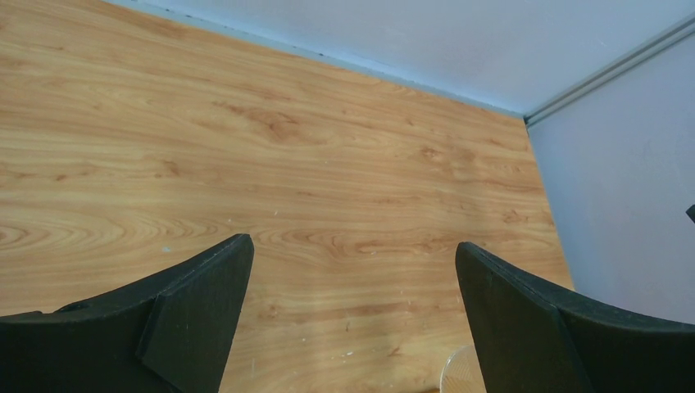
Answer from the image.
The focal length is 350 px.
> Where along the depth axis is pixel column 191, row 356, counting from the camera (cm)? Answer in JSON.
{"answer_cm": 9.5}
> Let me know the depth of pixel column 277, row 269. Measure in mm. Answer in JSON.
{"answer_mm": 473}
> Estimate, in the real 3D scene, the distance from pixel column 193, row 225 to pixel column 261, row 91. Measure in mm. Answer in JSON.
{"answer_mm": 241}
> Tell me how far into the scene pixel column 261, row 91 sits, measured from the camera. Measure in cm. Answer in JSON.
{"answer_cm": 55.7}
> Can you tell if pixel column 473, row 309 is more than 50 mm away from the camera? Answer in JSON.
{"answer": true}
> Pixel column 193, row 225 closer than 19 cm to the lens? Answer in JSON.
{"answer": false}
